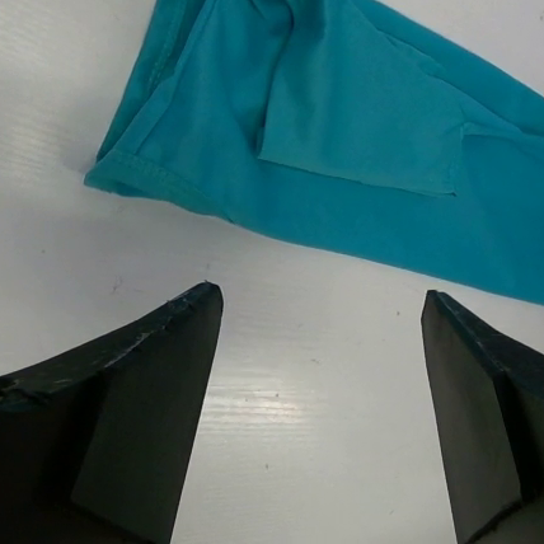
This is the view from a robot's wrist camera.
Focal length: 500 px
side-to-side offset of the teal cloth at (292,111) from fingertips left by 0.7 in
How far does the TCP still need to travel forward to reach the level of the teal cloth at (292,111)? ~5.2 in
